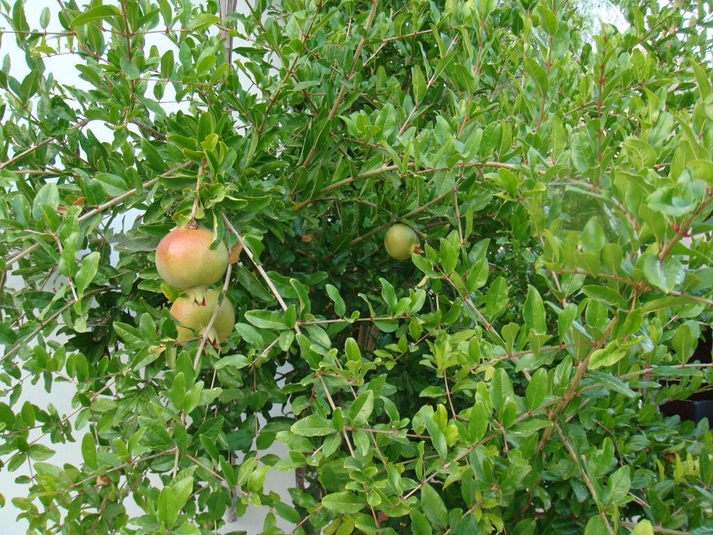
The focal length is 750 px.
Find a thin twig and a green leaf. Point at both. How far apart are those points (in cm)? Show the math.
Thin twig: pixel (258, 267), depth ≈ 79.4 cm
Green leaf: pixel (95, 15), depth ≈ 76.5 cm
Difference in the image plane ≈ 30.2 cm
Depth difference = 79.4 − 76.5 = 2.9 cm
Total distance = √(difference in the image plane² + depth difference²) = √(30.2² + 2.9²) = 30.3 cm
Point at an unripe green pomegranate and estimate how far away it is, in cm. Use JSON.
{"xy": [191, 260], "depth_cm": 75.9}
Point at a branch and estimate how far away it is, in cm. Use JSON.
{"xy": [395, 168], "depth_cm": 91.6}
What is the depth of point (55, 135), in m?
1.00
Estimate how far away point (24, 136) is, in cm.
102.1
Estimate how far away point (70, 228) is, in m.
0.78
